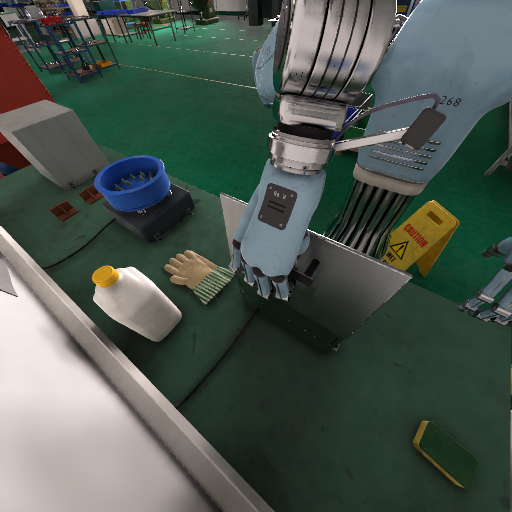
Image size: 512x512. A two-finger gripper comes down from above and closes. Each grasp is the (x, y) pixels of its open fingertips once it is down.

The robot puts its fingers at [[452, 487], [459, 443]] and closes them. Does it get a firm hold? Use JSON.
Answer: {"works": true}

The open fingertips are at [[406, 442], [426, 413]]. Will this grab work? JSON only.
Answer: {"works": false, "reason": "slips"}

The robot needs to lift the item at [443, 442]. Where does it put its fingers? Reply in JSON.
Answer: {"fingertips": [[433, 470], [450, 435]]}

